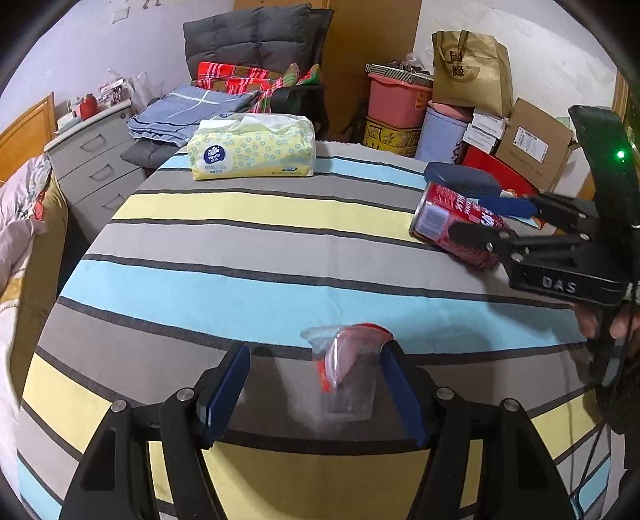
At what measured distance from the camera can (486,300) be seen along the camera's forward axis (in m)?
0.167

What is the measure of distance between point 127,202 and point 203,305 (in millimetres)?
190

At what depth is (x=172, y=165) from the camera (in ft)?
0.850

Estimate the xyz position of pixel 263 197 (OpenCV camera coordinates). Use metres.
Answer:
(-0.051, -0.077, 0.218)

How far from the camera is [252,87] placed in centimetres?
52.3

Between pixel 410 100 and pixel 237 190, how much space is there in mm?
856

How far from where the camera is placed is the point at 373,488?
3.38 inches

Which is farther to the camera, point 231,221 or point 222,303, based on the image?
point 231,221

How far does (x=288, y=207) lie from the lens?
0.212 m

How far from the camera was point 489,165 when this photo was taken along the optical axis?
2.130 feet

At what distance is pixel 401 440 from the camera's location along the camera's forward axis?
10.3 centimetres

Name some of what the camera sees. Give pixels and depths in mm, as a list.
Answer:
- tissue pack (252, 150): 214 mm
- tipped plastic cup (348, 372): 116 mm
- striped table (248, 280): 157 mm

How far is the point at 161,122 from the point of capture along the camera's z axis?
443mm

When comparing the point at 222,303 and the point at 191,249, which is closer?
the point at 222,303

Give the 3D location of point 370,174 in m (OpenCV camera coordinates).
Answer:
(0.064, -0.127, 0.271)

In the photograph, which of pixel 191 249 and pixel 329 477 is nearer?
pixel 329 477

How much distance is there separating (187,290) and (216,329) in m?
0.038
